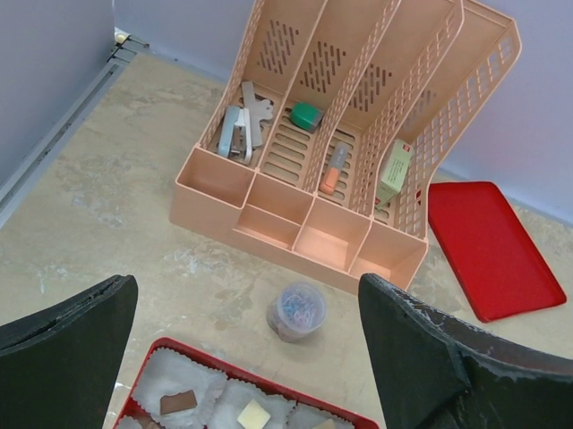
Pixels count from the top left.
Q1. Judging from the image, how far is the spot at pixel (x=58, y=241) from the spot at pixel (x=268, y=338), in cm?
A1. Approximately 27.5 cm

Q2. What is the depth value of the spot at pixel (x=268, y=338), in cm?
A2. Approximately 46.3 cm

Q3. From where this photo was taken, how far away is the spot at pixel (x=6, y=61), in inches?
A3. Approximately 16.9 in

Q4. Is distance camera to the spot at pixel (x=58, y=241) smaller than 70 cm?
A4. Yes

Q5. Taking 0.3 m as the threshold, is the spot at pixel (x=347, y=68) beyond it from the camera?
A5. Yes

